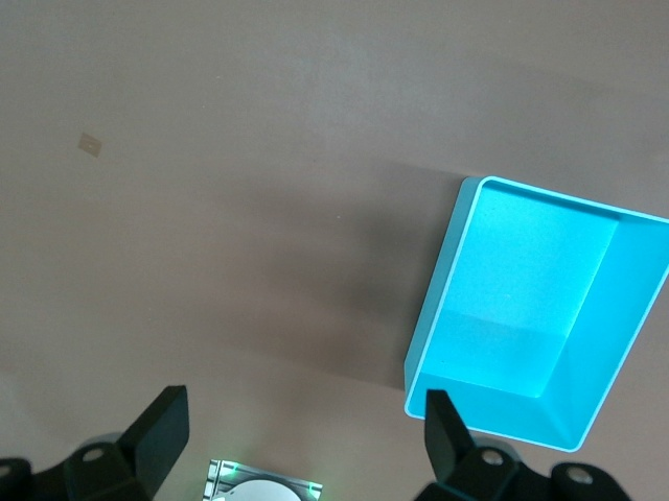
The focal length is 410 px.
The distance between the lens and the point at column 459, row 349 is 602 mm.
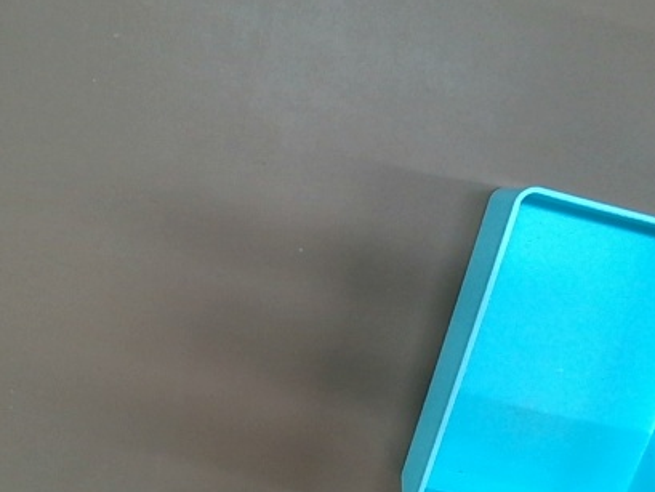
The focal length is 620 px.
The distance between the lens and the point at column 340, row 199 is 552 mm.
